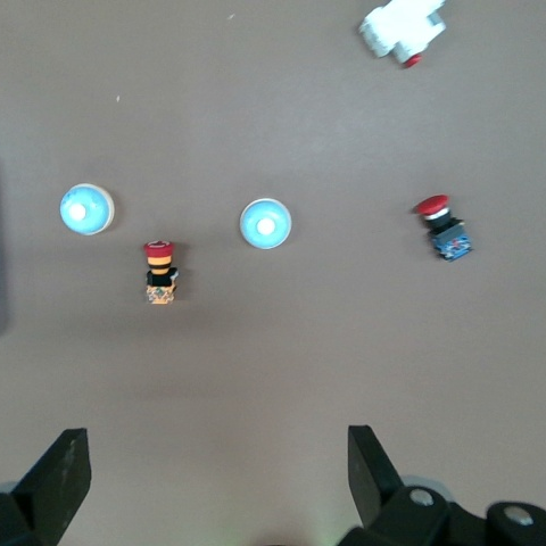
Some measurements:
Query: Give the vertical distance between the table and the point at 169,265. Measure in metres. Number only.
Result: 0.018
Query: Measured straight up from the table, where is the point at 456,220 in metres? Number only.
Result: 0.022
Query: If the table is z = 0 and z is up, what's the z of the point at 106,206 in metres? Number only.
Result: 0.023
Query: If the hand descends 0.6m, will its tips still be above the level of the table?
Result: No
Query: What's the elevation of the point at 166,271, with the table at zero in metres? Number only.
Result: 0.025
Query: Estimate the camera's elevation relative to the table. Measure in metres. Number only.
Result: 0.568
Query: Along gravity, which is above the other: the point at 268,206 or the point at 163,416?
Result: point at 268,206
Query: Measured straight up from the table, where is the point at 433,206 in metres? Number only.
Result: 0.024
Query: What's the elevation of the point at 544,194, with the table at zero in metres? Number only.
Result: 0.000
